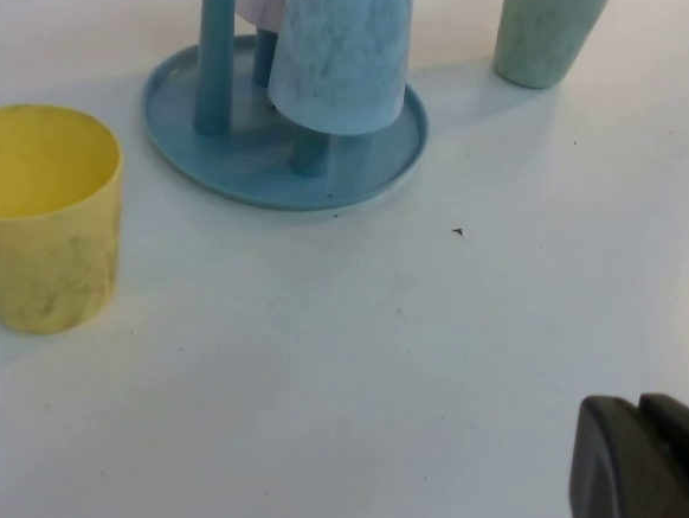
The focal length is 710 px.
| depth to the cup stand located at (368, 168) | 18 inches |
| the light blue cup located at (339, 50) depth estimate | 14 inches |
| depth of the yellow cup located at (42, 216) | 11 inches |
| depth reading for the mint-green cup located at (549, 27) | 21 inches |
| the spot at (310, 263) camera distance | 16 inches |
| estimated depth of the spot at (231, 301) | 15 inches |
